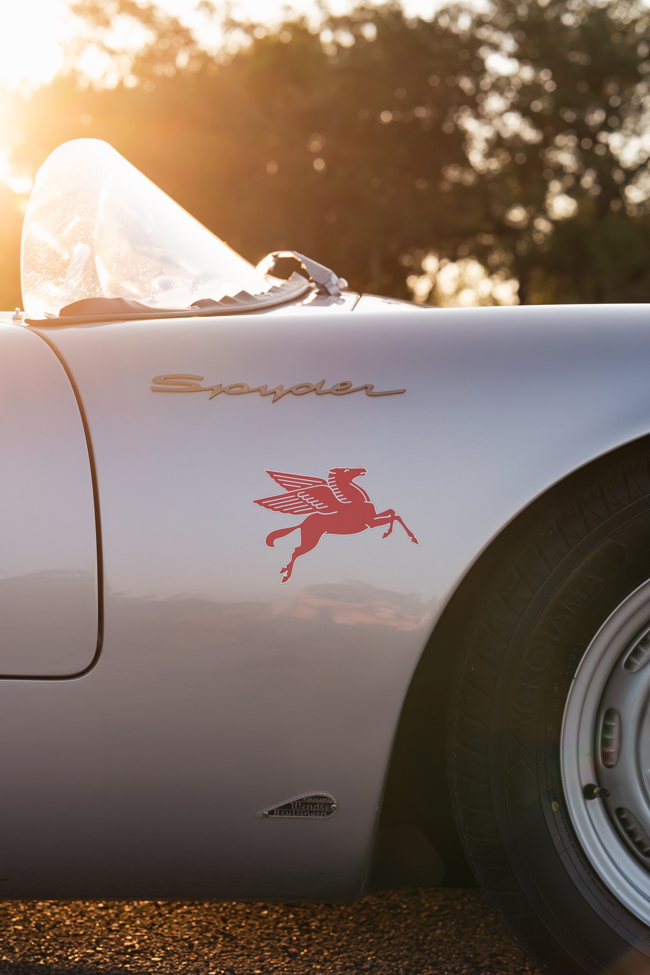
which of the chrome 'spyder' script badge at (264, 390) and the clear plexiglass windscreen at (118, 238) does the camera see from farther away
The clear plexiglass windscreen
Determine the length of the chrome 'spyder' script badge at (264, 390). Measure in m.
Roughly 0.253 metres
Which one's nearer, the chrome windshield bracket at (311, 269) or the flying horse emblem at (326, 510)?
The flying horse emblem
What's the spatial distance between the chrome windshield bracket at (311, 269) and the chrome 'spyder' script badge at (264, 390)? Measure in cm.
Roughly 58.0 centimetres
